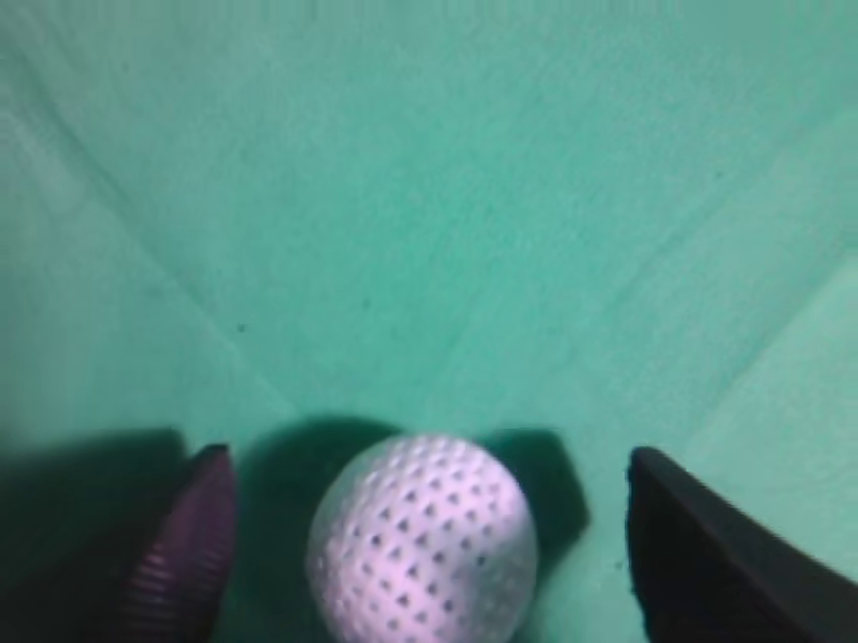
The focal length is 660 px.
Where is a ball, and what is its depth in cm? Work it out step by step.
Pixel: (422, 543)
Edges: (309, 538), (535, 538)
Span in the image = 535 - 309 = 226 px
Actual span ≈ 4.1 cm
Depth = focal length × actual span / span in the image = 660 × 4.1 / 226 = 12.0 cm
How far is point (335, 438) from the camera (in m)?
0.152
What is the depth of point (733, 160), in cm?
16.4
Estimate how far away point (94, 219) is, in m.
0.160
